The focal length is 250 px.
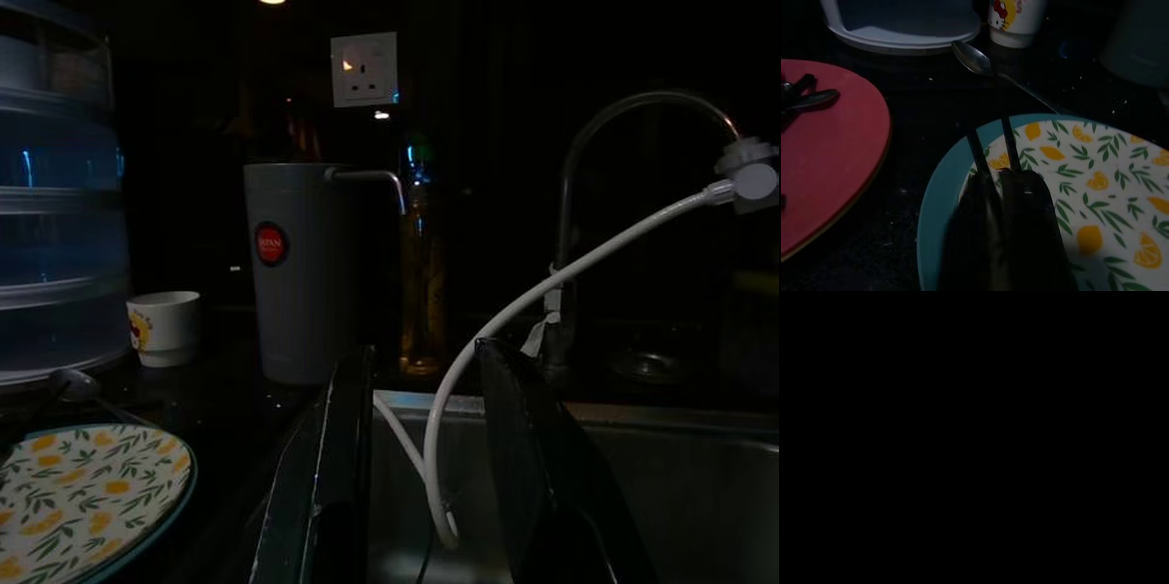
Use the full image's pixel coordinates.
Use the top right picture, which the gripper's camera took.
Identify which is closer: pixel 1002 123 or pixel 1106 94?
pixel 1002 123

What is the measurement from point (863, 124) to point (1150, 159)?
0.745 feet

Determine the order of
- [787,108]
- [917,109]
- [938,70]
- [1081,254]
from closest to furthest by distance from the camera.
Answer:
[1081,254]
[787,108]
[917,109]
[938,70]

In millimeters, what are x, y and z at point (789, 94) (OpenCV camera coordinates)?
(-153, -41, 200)

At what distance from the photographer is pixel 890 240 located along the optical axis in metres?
0.148

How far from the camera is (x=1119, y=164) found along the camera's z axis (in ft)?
0.615

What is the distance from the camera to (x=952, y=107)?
0.255 m

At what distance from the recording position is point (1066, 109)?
0.277 m

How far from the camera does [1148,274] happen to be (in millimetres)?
132

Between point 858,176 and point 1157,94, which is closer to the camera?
point 858,176

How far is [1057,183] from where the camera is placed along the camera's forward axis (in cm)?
17.1

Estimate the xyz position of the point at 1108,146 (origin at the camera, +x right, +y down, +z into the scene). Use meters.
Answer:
(0.106, 0.001, 0.199)

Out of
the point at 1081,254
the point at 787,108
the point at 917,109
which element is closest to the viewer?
the point at 1081,254

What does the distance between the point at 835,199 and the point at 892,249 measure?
4.3 cm

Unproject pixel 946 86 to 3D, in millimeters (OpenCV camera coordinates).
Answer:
(-35, -66, 281)

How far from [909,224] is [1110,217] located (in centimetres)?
12.7

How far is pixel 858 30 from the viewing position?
323 mm

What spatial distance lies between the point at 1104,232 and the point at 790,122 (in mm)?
243

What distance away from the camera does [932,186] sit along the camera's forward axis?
15.1 cm

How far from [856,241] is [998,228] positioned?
105mm

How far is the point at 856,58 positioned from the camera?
12.15 inches

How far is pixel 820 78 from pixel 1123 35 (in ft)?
1.191

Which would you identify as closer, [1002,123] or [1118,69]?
[1002,123]
